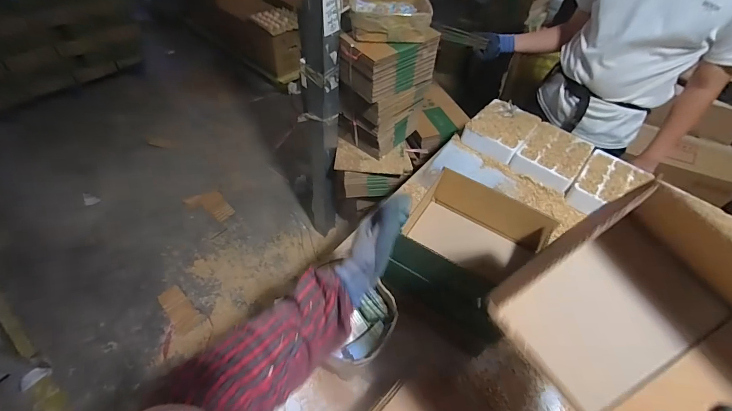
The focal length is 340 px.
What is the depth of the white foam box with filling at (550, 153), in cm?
109.8
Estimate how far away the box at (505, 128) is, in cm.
115.9
